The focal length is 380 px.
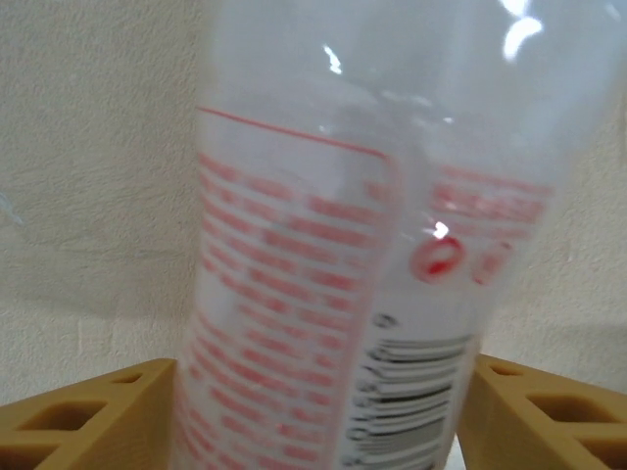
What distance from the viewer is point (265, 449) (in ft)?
0.223

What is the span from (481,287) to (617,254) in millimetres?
41

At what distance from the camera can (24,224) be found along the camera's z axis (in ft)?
0.340

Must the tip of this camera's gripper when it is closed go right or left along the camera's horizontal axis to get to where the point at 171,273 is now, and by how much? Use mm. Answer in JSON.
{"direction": "left", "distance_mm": 39}

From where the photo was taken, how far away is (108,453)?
0.213ft

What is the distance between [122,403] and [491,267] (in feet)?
0.293

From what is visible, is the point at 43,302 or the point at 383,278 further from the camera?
the point at 43,302

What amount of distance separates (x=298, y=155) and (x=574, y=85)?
70mm

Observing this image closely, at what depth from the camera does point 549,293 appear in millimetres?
105

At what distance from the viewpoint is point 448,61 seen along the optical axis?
8.7cm

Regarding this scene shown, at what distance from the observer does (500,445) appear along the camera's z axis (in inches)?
2.66

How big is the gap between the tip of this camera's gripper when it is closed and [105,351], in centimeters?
6.3

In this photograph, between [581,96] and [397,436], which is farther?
[581,96]

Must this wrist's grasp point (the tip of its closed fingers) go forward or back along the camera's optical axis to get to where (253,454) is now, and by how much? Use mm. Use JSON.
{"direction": "back", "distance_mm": 25}

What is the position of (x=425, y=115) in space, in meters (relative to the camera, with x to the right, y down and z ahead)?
(0.027, -0.027, 0.088)

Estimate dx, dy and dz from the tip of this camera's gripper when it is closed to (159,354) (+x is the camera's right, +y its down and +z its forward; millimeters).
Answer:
(-45, 1, 17)

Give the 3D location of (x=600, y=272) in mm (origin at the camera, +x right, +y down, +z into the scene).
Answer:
(80, 11, 104)

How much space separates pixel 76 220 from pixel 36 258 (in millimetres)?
17

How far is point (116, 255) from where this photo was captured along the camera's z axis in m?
0.105

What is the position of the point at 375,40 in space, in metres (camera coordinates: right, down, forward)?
(0.015, -0.043, 0.086)

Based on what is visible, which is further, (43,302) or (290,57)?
(43,302)

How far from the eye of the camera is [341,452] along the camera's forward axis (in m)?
0.067

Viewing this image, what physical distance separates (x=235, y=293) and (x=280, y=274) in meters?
0.010

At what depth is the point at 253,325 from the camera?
0.071 meters

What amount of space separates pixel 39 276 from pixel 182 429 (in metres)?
0.063
